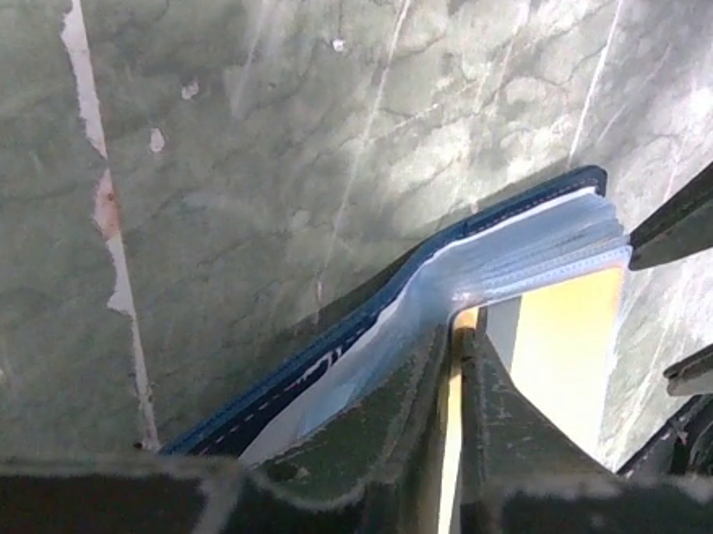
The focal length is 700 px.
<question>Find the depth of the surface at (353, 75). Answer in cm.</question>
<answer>13.1 cm.</answer>
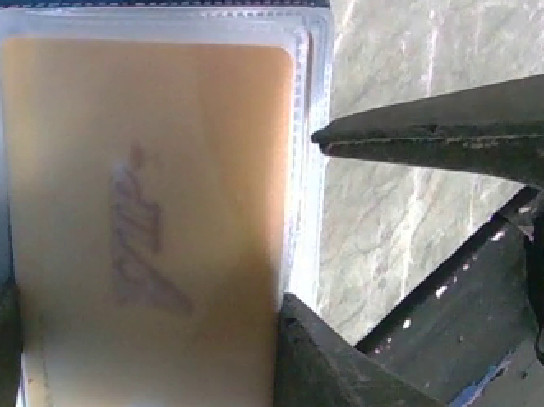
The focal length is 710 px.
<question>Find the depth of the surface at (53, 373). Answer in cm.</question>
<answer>13.9 cm.</answer>
